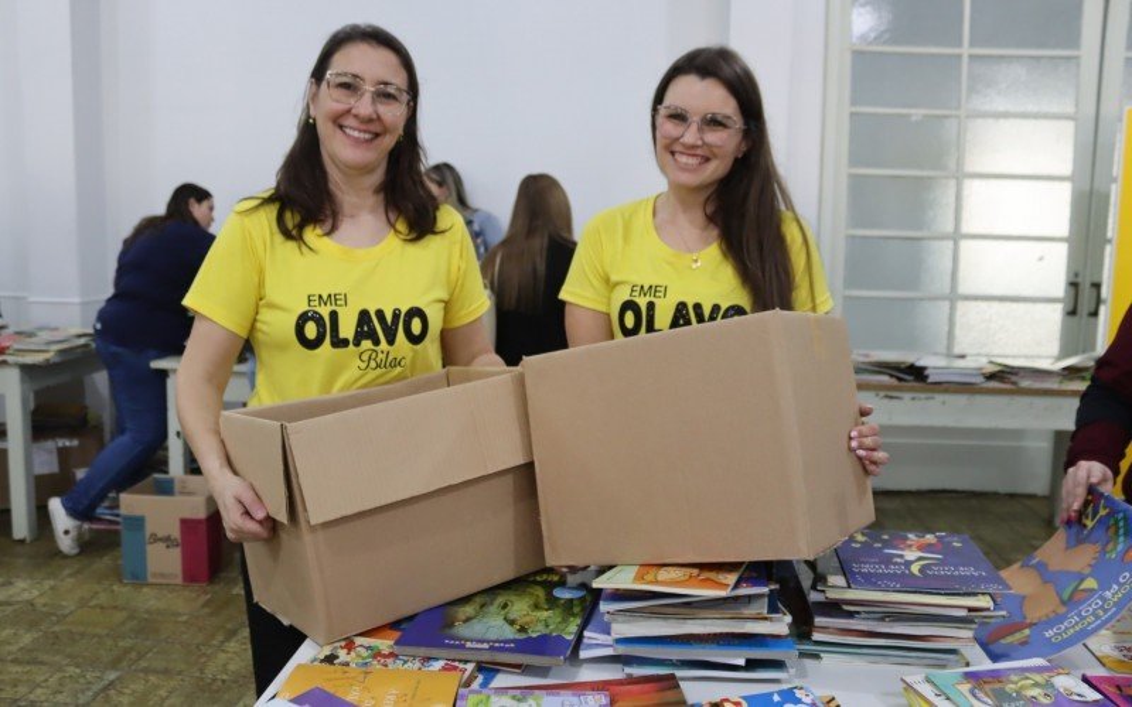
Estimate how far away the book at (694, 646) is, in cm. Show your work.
Opposite edges: (614, 646), (796, 648)
Actual size: about 20.6 cm
Size in the image = sqrt((796 - 614)^2 + (648 - 646)^2) = 182 px
Focal length: about 860 px
Distance from the camera = focal length * actual size / size in the image = 860 * 20.6 / 182 = 97.3 cm
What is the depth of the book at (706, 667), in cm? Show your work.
Opposite edges: (622, 667), (791, 671)
Actual size: about 19.5 cm
Size in the image = sqrt((791 - 622)^2 + (671 - 667)^2) = 169 px
Distance from the camera = focal length * actual size / size in the image = 860 * 19.5 / 169 = 99.2 cm
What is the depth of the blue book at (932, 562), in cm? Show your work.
Opposite edges: (837, 558), (992, 565)
Actual size: about 20.0 cm
Size in the image = sqrt((992 - 837)^2 + (565 - 558)^2) = 155 px
Distance from the camera = focal length * actual size / size in the image = 860 * 20.0 / 155 = 111.0 cm
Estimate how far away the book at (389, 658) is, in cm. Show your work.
Opposite edges: (321, 647), (476, 668)
Actual size: about 18.0 cm
Size in the image = sqrt((476 - 321)^2 + (668 - 647)^2) = 156 px
Distance from the camera = focal length * actual size / size in the image = 860 * 18.0 / 156 = 99.2 cm
